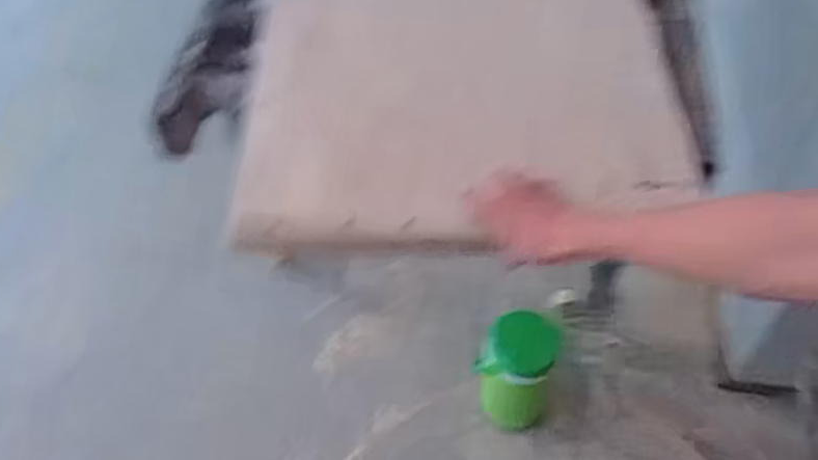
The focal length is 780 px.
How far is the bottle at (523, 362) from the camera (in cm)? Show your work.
Endpoints: (530, 309), (499, 427)
Real size ≈ 21.3 cm
Size in the image = √((530 − 499)² + (427 − 309)²) = 122 px
Distance from the camera = focal length × real size ÷ size in the image = 780 × 21.3 ÷ 122 = 136.2 cm
